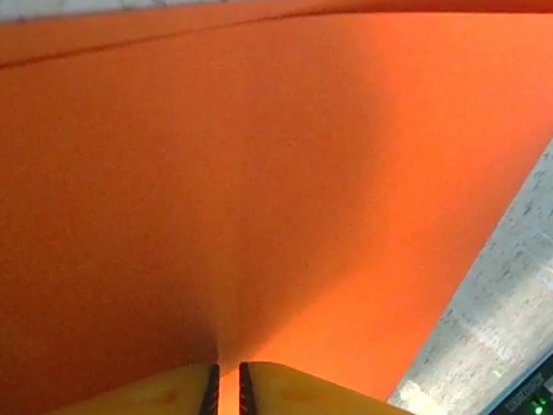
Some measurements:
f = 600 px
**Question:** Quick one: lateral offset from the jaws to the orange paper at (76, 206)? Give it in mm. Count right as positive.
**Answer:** -14

